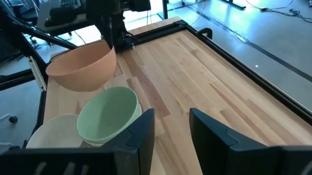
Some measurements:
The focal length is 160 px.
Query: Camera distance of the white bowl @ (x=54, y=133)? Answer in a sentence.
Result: Along the camera's viewing axis, the white bowl @ (x=54, y=133) is 46.4 centimeters out.
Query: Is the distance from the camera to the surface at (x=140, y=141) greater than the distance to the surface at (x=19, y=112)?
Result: no
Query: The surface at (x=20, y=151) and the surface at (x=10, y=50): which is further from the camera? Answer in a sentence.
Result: Between the surface at (x=20, y=151) and the surface at (x=10, y=50), the more distant from the lens is the surface at (x=10, y=50).
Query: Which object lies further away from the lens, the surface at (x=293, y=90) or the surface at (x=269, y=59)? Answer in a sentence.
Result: As for the surface at (x=293, y=90) and the surface at (x=269, y=59), the farther away is the surface at (x=269, y=59).
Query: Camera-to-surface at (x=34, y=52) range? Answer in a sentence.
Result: Relative to the camera, the surface at (x=34, y=52) sits at a depth of 65.4 centimeters.
